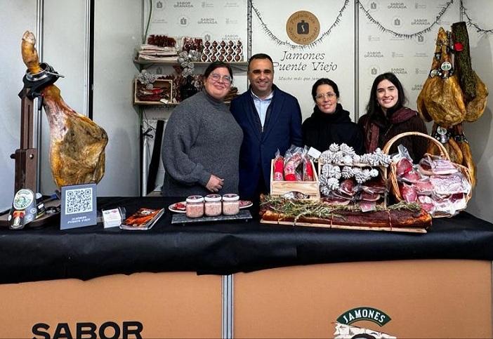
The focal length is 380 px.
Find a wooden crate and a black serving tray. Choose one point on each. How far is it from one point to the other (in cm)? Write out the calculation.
Wooden crate: at (364, 165), depth ~ 177.9 cm
Black serving tray: at (211, 219), depth ~ 165.8 cm
Offset in the image plane ~ 74.1 cm
Depth offset = 177.9 - 165.8 = 12.1 cm
Total distance = sqrt(offset in the image plane**2 + depth offset**2) = sqrt(74.1**2 + 12.1**2) = 75.1 cm
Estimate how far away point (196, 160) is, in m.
2.385
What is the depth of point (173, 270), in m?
1.558
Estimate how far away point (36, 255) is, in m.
1.514
